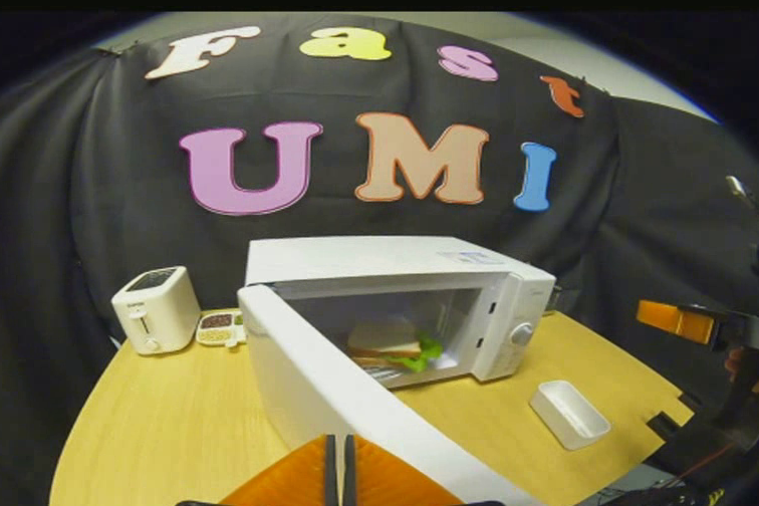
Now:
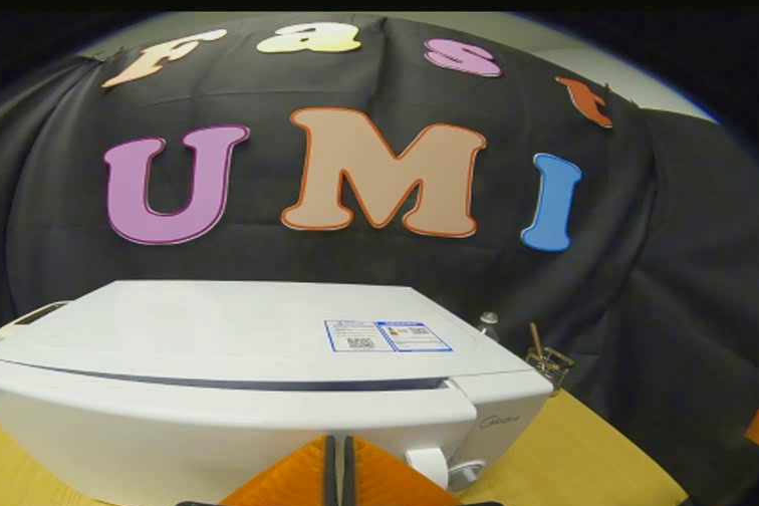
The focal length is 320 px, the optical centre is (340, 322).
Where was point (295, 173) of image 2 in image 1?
[362, 160]
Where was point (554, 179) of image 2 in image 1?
[536, 159]
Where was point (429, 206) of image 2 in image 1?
[452, 183]
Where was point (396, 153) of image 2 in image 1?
[429, 146]
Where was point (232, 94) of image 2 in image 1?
[295, 94]
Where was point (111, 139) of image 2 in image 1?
[181, 127]
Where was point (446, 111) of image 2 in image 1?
[460, 113]
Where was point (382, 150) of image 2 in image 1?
[420, 144]
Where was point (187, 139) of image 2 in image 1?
[267, 131]
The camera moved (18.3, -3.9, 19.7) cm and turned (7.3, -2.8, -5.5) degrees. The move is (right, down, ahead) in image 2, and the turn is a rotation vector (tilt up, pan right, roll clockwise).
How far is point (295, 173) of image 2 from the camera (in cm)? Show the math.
Same point in image 1: (362, 160)
Lens distortion: too large to triangulate
Estimated depth ≈ 47.2 cm
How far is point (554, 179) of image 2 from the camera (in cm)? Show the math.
Same point in image 1: (536, 159)
Lens distortion: too large to triangulate
Estimated depth ≈ 48.3 cm
